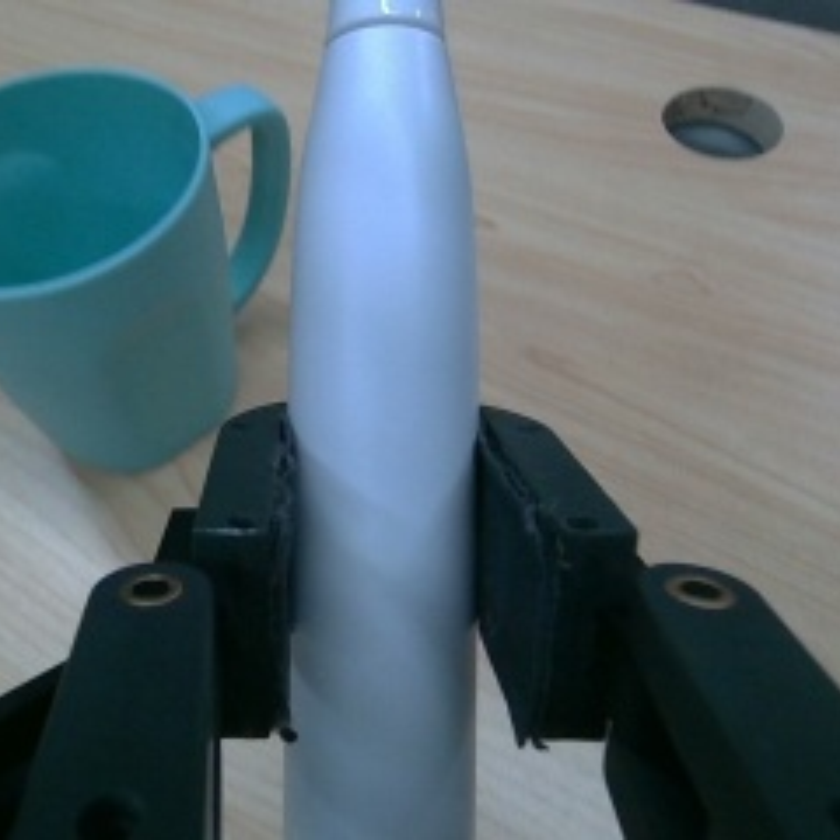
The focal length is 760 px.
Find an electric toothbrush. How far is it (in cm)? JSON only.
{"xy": [379, 390], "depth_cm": 9.1}
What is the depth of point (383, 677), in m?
0.091
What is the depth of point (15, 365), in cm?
20.2
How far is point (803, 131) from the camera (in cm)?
32.4
